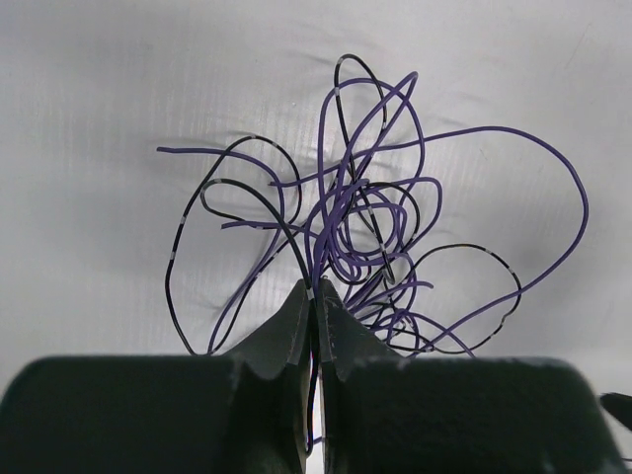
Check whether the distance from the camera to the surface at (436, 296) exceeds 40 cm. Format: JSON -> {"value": false}
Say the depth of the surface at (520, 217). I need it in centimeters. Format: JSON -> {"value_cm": 21.4}
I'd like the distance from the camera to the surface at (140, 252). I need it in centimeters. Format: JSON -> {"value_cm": 17.4}
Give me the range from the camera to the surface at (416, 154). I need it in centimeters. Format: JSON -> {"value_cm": 19.0}
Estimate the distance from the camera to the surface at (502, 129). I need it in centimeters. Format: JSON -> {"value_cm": 19.6}
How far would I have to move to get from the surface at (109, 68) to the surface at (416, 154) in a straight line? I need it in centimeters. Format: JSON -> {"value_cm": 14.0}
